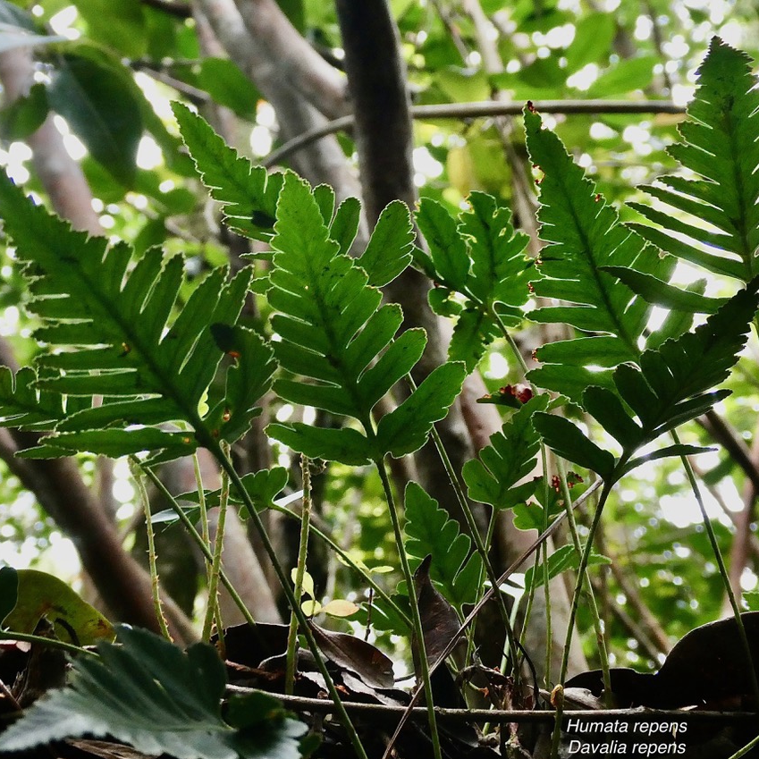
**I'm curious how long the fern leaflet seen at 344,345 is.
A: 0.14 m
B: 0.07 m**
B

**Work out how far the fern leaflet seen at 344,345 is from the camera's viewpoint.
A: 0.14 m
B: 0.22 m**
B

